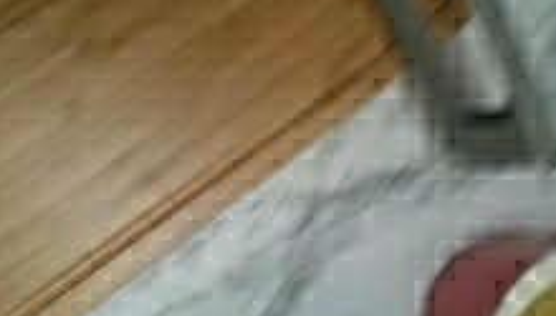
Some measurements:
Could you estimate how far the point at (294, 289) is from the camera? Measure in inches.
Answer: Maybe 17.4 inches.
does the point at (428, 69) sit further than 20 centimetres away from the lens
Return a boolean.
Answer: True
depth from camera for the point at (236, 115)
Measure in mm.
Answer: It's about 414 millimetres away.
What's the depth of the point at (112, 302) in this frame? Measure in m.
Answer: The camera is 0.417 metres from the point at (112, 302).
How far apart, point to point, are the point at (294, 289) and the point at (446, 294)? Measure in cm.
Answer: Around 8.7 centimetres.
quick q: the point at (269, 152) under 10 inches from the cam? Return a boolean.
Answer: False
